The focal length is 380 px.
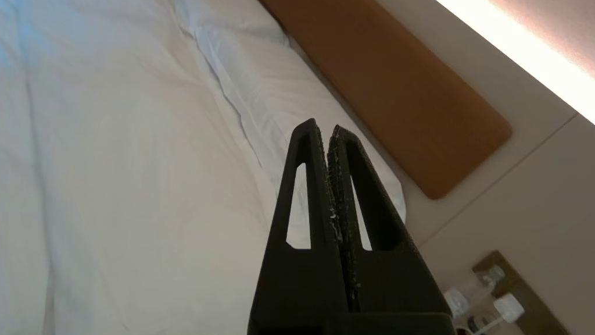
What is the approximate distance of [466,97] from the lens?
1.025 meters

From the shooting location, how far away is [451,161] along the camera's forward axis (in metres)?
1.072

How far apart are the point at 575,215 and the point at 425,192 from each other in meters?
0.376

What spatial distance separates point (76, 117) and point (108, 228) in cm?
27.4

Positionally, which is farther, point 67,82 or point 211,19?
point 211,19

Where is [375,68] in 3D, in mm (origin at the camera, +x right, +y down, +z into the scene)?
(262, -333, 1250)

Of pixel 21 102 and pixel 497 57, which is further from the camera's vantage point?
pixel 497 57

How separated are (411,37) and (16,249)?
1103 mm

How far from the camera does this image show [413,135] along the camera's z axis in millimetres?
1156

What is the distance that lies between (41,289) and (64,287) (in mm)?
27

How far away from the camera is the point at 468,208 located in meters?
1.061

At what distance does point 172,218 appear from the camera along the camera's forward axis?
68.6cm

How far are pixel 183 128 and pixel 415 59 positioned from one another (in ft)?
2.357

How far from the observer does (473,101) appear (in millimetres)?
1013

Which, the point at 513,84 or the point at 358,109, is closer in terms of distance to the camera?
the point at 513,84

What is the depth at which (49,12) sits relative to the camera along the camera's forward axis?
0.969 metres

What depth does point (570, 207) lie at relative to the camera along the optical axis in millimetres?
884

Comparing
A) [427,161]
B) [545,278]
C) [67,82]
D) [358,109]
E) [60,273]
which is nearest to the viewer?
[60,273]

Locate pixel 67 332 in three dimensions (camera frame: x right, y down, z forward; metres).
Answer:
(-0.296, 0.212, 0.488)

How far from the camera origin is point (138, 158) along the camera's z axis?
0.744 m

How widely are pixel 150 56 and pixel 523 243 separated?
1.122 meters

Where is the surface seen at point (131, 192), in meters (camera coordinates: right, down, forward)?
(-0.303, 0.046, 0.682)

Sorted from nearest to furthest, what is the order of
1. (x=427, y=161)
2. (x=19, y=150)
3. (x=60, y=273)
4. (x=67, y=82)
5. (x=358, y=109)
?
(x=60, y=273) → (x=19, y=150) → (x=67, y=82) → (x=427, y=161) → (x=358, y=109)
